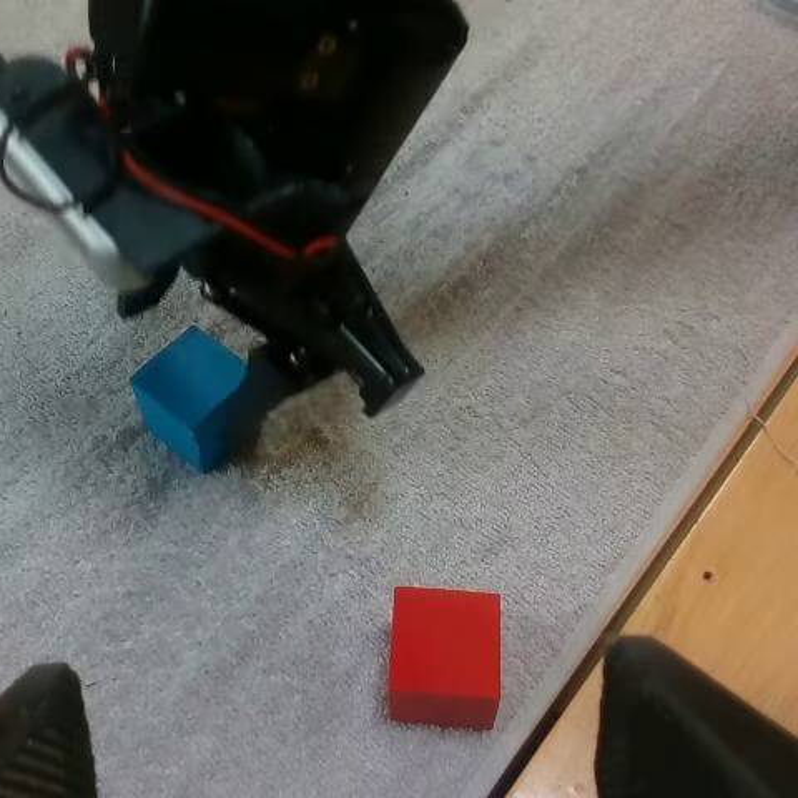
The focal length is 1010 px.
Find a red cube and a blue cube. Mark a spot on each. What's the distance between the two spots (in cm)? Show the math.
Red cube: at (446, 654), depth ≈ 33.4 cm
Blue cube: at (192, 396), depth ≈ 41.8 cm
Difference across the image ≈ 12.6 cm
Depth difference = 41.8 - 33.4 = 8.4 cm
Distance = √(difference across the image² + depth difference²) = √(12.6² + 8.4²) = 15.1 cm
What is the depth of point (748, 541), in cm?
41.1
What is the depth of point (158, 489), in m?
0.446
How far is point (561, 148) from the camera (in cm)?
53.8
